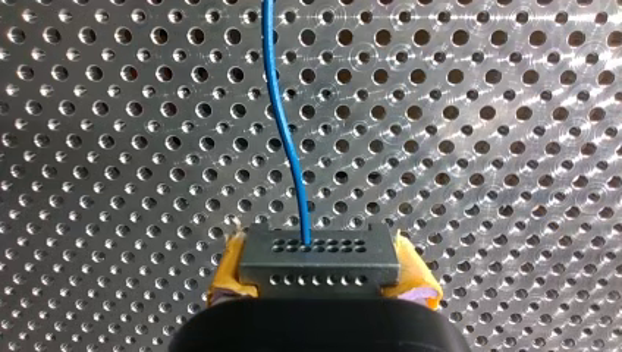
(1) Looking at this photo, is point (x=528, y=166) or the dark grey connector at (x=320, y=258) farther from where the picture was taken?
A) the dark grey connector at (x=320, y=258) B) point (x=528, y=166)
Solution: B
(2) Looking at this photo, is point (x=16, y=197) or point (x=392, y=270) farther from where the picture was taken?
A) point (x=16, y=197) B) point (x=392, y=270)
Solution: A
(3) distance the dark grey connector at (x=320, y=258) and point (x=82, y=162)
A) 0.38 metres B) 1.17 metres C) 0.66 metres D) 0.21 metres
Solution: D
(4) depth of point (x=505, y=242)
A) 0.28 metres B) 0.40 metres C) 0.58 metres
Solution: A
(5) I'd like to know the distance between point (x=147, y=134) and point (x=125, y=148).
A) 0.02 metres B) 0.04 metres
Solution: A
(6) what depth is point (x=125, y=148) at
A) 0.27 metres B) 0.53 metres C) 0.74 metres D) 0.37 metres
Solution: A
